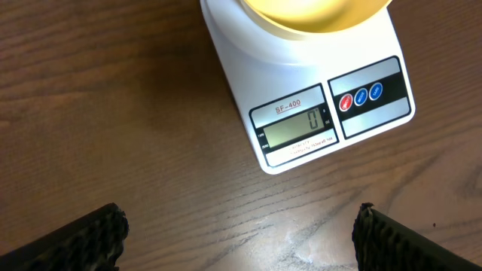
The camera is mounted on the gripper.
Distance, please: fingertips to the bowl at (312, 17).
About 164 mm.
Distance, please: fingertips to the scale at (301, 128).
About 134 mm.
